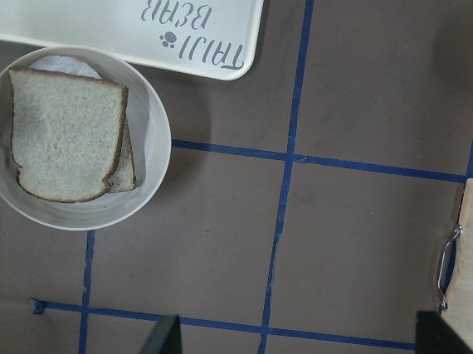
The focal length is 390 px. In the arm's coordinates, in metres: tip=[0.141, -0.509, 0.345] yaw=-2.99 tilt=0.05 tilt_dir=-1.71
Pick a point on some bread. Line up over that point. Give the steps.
Bread: at (69, 116)
Spot straight below the gripper: (273, 210)
Error right in the image: about -0.213 m
Error up in the image: about 0.116 m
Image right, in the arm's axes = (cos(yaw), sin(yaw)) = (cos(-2.99), sin(-2.99)) = (-0.989, -0.151)
Image up, in the arm's axes = (-sin(yaw), cos(yaw)) = (0.151, -0.989)
Move = error right * image right + error up * image up = -0.213 * (-0.989, -0.151) + 0.116 * (0.151, -0.989) = (0.228, -0.083) m
New position = tip + move = (0.141, -0.509) + (0.228, -0.083) = (0.369, -0.592) m
Length of the move = sqrt(0.228^2 + (-0.083)^2) = 0.243 m
Lined up to begin with (within 0.02 m)? 0.243 >= 0.02, so no
